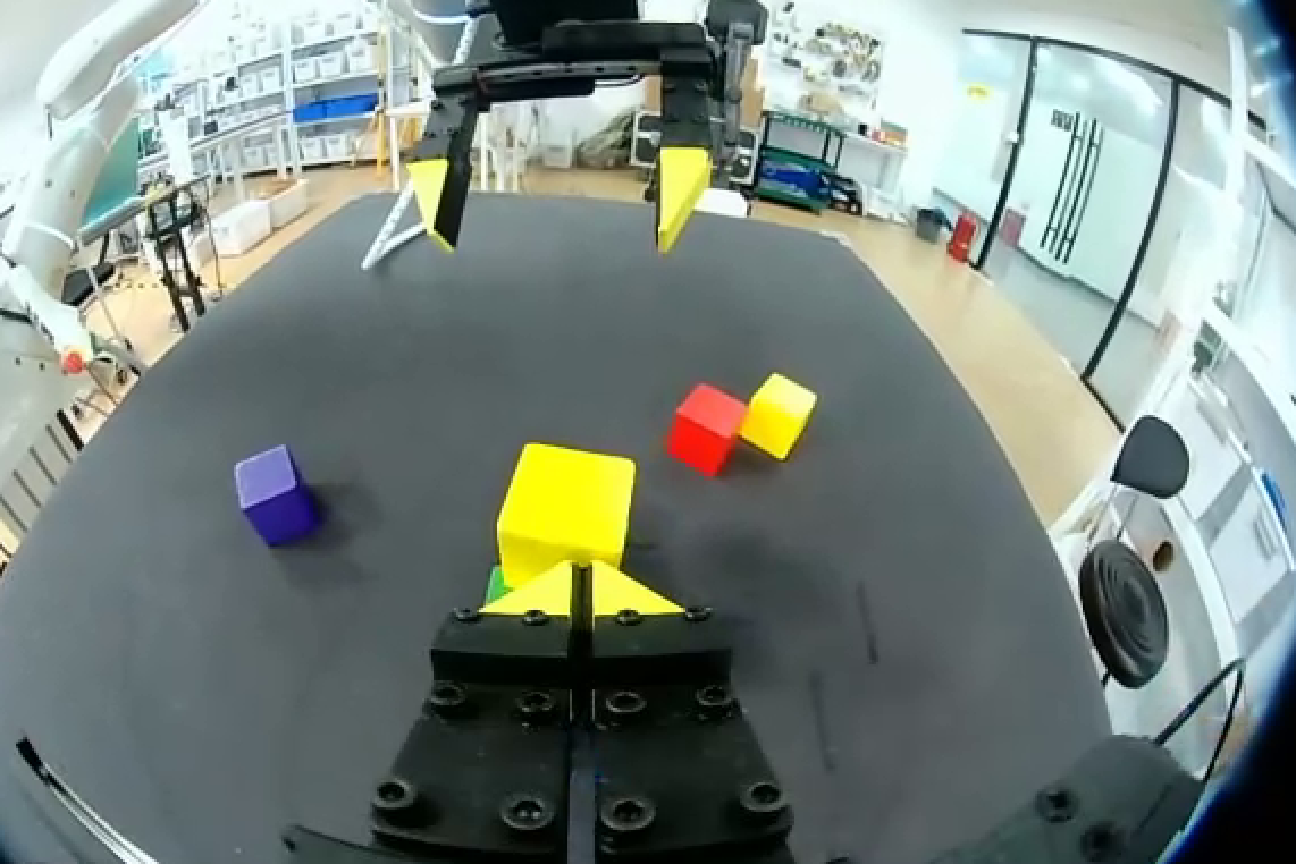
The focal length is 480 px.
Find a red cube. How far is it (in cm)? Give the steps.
Pixel: (709, 418)
Endpoints: (688, 462), (723, 393)
Apparent size = √((723 - 688)² + (462 - 393)²) = 77 px
Real size ≈ 4.0 cm
Distance = focal length × real size / apparent size = 480 × 4.0 / 77 = 24.9 cm
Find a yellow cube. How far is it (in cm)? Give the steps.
Pixel: (568, 500)
Endpoints: (501, 513), (627, 530)
Apparent size = √((627 - 501)² + (530 - 513)²) = 127 px
Real size ≈ 3.0 cm
Distance = focal length × real size / apparent size = 480 × 3.0 / 127 = 11.3 cm
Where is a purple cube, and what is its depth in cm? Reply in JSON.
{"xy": [275, 497], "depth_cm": 16.8}
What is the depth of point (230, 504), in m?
0.19
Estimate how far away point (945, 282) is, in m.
2.71
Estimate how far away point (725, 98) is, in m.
1.99
